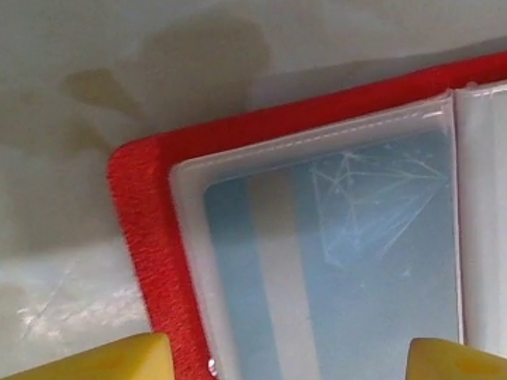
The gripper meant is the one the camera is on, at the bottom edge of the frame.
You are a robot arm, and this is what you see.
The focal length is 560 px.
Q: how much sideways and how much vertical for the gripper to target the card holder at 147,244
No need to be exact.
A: Left by 3 cm and up by 1 cm
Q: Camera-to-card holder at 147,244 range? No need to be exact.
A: About 11 cm
